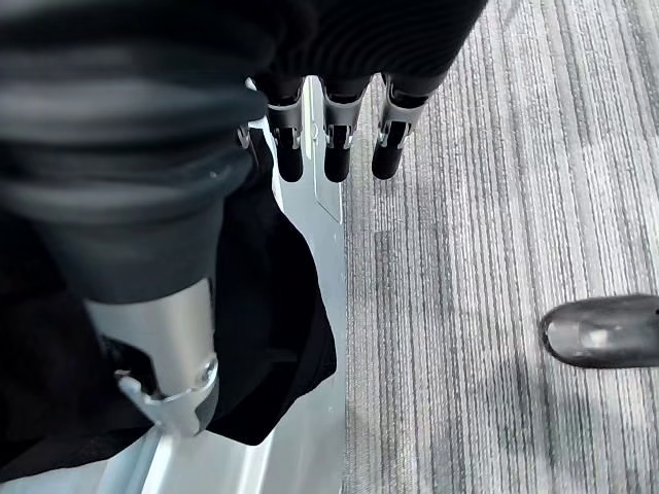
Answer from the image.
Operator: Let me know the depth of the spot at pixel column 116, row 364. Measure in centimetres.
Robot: about 7.3 centimetres
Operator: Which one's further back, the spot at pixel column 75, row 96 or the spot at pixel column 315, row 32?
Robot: the spot at pixel column 315, row 32
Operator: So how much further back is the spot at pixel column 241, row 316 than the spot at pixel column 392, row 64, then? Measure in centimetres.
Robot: about 8.2 centimetres
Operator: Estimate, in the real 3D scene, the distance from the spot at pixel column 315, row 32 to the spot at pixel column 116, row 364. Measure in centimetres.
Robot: about 8.2 centimetres
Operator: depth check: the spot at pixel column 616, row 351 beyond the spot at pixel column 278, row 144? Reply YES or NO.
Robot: YES
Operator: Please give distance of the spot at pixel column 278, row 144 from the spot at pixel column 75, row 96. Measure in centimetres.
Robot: about 11.5 centimetres
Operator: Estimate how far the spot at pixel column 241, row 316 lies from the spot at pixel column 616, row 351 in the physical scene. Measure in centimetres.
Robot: about 34.3 centimetres
